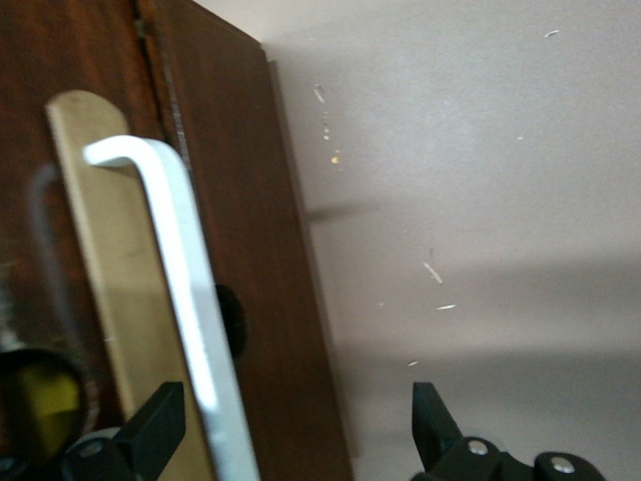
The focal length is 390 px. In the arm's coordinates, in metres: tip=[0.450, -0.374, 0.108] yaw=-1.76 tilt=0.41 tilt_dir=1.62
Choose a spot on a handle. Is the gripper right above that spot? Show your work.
Handle: at (181, 261)
Going straight down, the gripper lands at: (375, 304)
Gap right in the image ≈ -0.023 m
Gap up in the image ≈ 0.063 m
Image right, in the arm's axes = (cos(yaw), sin(yaw)) = (cos(-1.76), sin(-1.76)) = (-0.188, -0.982)
Image up, in the arm's axes = (-sin(yaw), cos(yaw)) = (0.982, -0.188)
Move = gap right × image right + gap up × image up = -0.023 × (-0.188, -0.982) + 0.063 × (0.982, -0.188) = (0.066, 0.011) m
Target = tip + move = (0.450, -0.374) + (0.066, 0.011) = (0.516, -0.363) m
Distance to move = √(0.066² + 0.011²) = 0.067 m
Lined up (within 0.02 m)? 0.067 ≥ 0.02, so no
